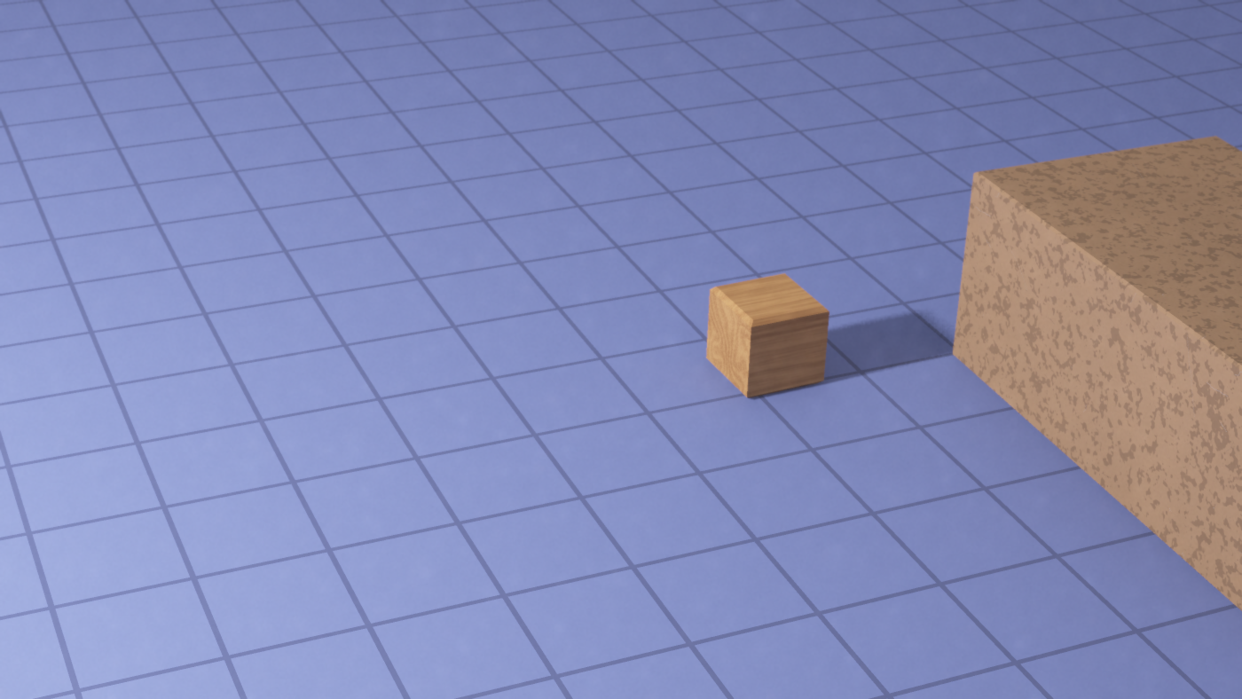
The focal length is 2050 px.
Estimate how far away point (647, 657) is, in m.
0.520
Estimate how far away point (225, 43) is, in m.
0.903
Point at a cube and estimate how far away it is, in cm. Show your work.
Pixel: (766, 335)
Endpoints: (707, 347), (828, 323)
Size in the image = √((828 - 707)² + (347 - 323)²) = 123 px
Real size ≈ 4.0 cm
Depth = focal length · real size / size in the image = 2050 · 4.0 / 123 = 66.7 cm
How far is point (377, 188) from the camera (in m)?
0.771
